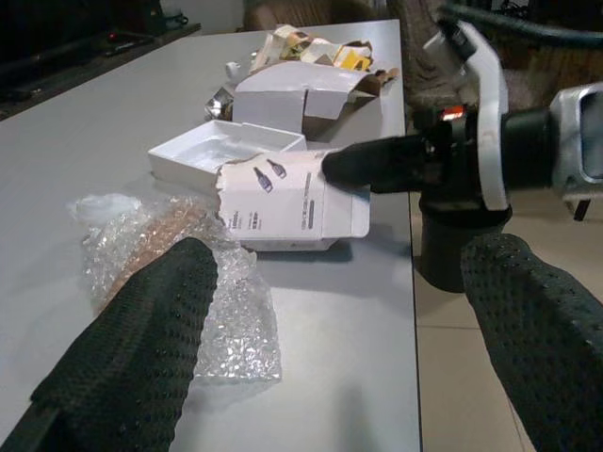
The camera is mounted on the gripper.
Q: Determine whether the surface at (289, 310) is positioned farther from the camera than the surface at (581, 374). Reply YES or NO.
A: YES
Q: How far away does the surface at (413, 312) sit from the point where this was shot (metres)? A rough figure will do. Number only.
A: 0.24
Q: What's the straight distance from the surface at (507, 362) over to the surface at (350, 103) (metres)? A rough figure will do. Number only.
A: 0.51
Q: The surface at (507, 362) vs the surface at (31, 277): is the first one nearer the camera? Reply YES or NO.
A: YES
